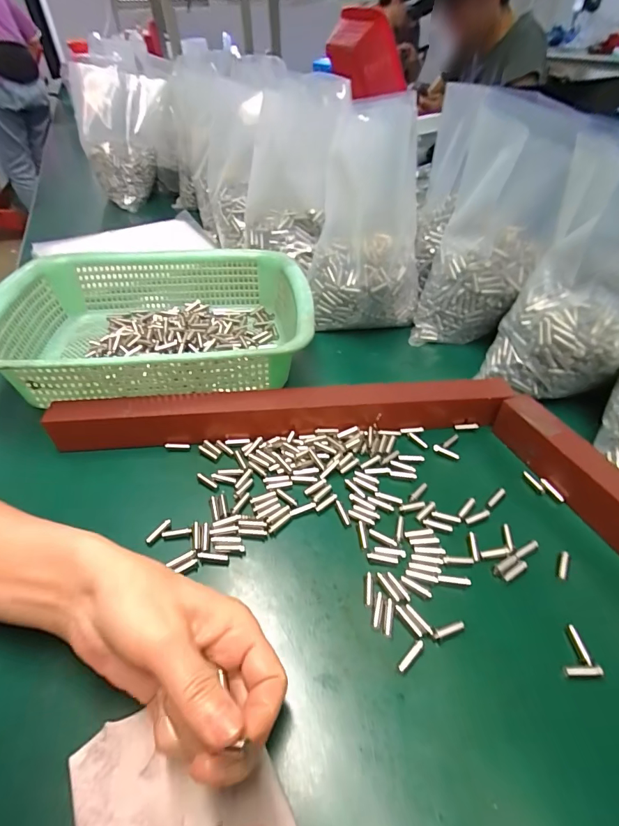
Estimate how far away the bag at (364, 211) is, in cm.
45.2
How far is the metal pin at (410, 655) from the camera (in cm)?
23.9
